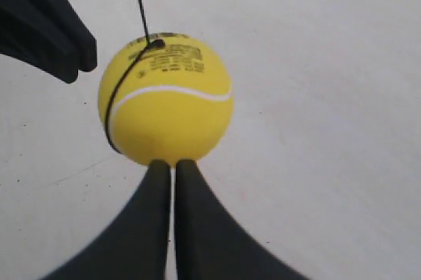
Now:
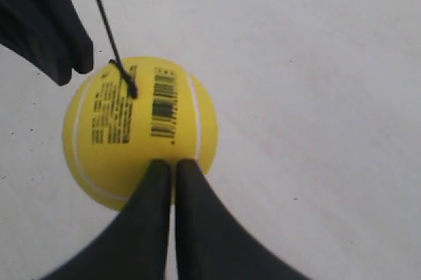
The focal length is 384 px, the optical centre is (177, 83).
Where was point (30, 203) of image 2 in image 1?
[22, 258]
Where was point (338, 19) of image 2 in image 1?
[305, 77]
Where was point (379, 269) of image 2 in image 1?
out of view
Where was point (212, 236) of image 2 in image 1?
on the gripper
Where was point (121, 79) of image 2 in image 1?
moved
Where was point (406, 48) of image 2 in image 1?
[365, 105]
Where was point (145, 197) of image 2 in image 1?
on the gripper
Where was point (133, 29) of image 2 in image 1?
hidden
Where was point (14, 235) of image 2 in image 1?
out of view
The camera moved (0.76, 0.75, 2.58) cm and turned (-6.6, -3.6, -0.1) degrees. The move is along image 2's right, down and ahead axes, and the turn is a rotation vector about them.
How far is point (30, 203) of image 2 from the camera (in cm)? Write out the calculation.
In image 1: (22, 258)
Lens distortion: small
With the camera's turn undone = (22, 258) rotated by (6.6, 3.6, 0.1) degrees = (55, 204)
Parallax in x = 55 − 30 = 25 px
Pixels from centre = 55 − 177 = -122 px
Depth = (focal length × move right − pixels from centre × move ahead) ÷ parallax = (384 × 0.76 − (-122) × 2.58) ÷ 25 = (291.84 − (-314.76)) ÷ 25 = 606.6 ÷ 25 = 24.3 cm
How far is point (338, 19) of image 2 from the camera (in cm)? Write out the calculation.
In image 1: (305, 77)
Lens distortion: small
With the camera's turn undone = (305, 77) rotated by (6.6, 3.6, 0.1) degrees = (334, 32)
Parallax in y = 32 − 19 = 13 px
Pixels from centre = 32 − 83 = -51 px
Depth = (focal length × move down − pixels from centre × move ahead) ÷ parallax = (384 × 0.75 − (-51) × 2.58) ÷ 13 = (288 − (-131.58)) ÷ 13 = 419.58 ÷ 13 = 32.3 cm
